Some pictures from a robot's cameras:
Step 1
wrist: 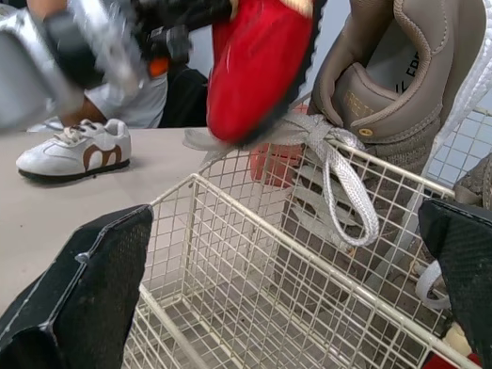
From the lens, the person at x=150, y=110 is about 93 centimeters away.
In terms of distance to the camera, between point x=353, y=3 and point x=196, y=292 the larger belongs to point x=196, y=292.
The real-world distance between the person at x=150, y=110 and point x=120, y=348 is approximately 91 centimeters.
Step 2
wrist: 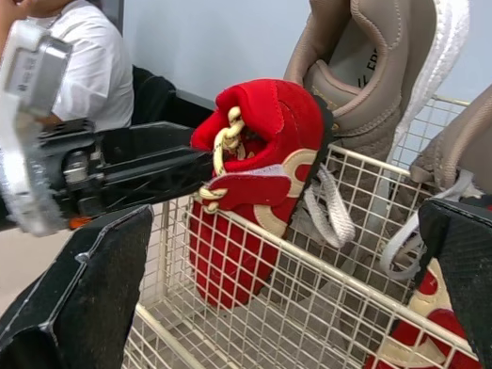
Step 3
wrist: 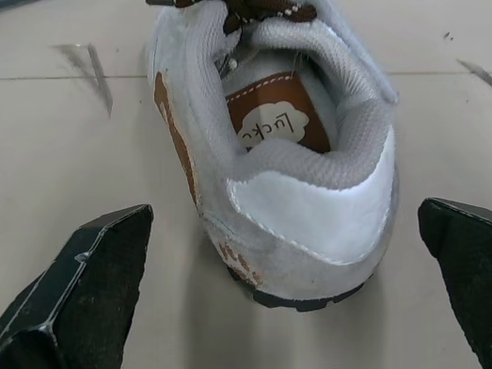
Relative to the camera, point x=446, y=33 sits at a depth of 20 centimeters.
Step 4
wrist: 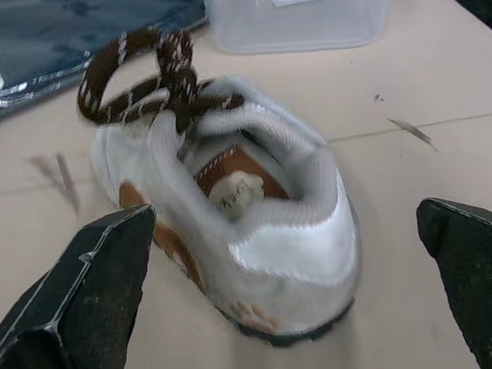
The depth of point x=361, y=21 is 26 centimeters.
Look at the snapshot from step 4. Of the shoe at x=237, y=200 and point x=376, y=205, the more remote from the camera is point x=376, y=205.
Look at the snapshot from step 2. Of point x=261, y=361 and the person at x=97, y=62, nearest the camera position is point x=261, y=361.
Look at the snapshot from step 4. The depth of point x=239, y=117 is 13 centimeters.
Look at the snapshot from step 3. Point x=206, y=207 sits 10 centimeters from the camera.
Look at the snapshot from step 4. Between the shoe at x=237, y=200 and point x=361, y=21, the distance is 20 centimeters.
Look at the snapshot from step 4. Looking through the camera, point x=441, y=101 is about 22 centimeters away.
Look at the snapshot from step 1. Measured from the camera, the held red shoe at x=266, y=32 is 18 centimeters away.
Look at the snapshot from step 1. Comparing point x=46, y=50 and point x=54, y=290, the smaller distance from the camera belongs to point x=54, y=290.
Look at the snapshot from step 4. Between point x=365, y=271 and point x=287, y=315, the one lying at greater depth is point x=365, y=271.
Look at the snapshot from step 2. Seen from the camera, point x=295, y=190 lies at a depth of 21 centimeters.
